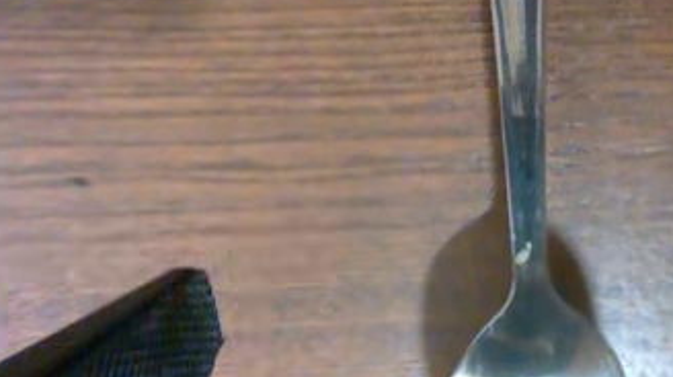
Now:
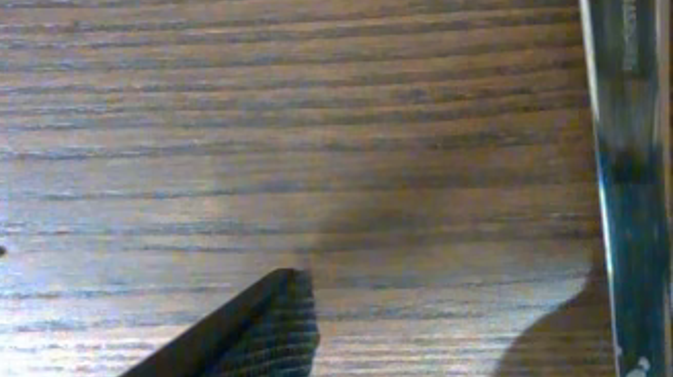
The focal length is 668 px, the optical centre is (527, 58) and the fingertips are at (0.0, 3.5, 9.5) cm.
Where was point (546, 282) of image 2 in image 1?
[466, 201]
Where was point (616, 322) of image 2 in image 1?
[512, 221]
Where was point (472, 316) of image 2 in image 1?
[417, 227]
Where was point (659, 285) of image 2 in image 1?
[538, 193]
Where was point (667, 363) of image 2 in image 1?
[544, 245]
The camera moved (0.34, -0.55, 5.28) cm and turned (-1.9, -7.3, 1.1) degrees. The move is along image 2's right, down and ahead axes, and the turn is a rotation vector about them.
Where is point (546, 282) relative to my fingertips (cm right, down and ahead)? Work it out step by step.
Match in image 1: (466, 201)
Lens distortion: small
Without the rotation = (466, 201) rotated by (1.9, 7.3, -1.1) degrees = (554, 178)
Parallax in y = 178 - 282 = -104 px
Pixels from centre = 178 - 58 = 120 px
Depth = (focal length × move down - pixels from centre × move ahead) / parallax = (668 × (-0.55) - 120 × 5.28) / (-104) = (-367.4 - 633.6) / (-104) = -1001 / (-104) = 9.6 cm
Right of the camera = (x - centre x) × depth / focal length = (546 - 527) × 9.6 / 668 = 0.3 cm
Down from the camera = (y - centre y) × depth / focal length = (282 - 58) × 9.6 / 668 = 3.2 cm
From the fingertips = (right, down, depth) - fingertips = (0.3, 3.2, 9.6) - (0.0, 3.5, 9.5) = (0.3, -0.3, 0.1) cm
Between the fingers? yes
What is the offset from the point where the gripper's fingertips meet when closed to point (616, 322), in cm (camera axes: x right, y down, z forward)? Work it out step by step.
Match in image 1: (512, 221)
Lens distortion: small
Without the rotation = (512, 221) rotated by (1.9, 7.3, -1.1) degrees = (600, 198)
Parallax in y = 198 - 322 = -124 px
Pixels from centre = 198 - 58 = 140 px
Depth = (focal length × move down - pixels from centre × move ahead) / parallax = (668 × (-0.55) - 140 × 5.28) / (-124) = (-367.4 - 739.2) / (-124) = -1106.6 / (-124) = 8.9 cm
Right of the camera = (x - centre x) × depth / focal length = (616 - 527) × 8.9 / 668 = 1.2 cm
Down from the camera = (y - centre y) × depth / focal length = (322 - 58) × 8.9 / 668 = 3.5 cm
From the fingertips = (right, down, depth) - fingertips = (1.2, 3.5, 8.9) - (0.0, 3.5, 9.5) = (1.2, 0.0, -0.6) cm
Between the fingers? yes
